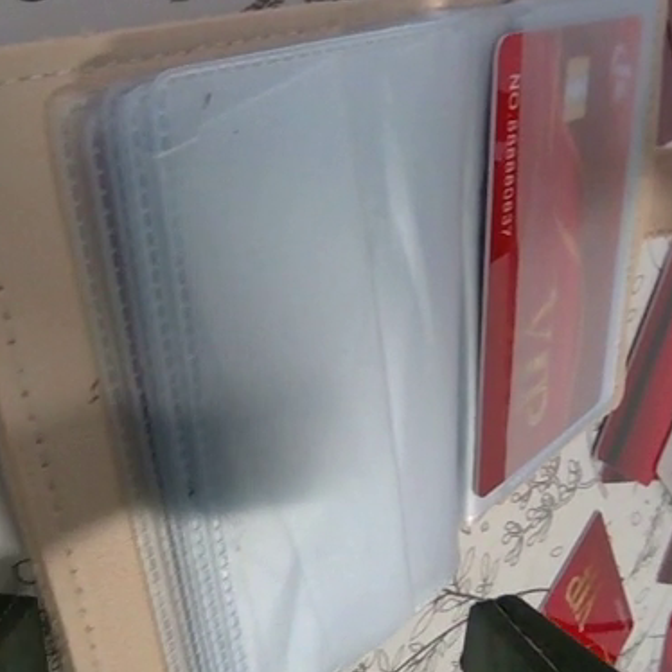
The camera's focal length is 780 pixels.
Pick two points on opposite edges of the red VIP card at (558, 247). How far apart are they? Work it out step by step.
Physical size ~ 8.6 cm
Opposite edges: (547, 450), (572, 25)
Size in pixels = sqrt((572 - 547)**2 + (450 - 25)**2) = 426 px
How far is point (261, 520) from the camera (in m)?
0.104
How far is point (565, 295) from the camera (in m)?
0.157
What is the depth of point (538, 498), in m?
0.195
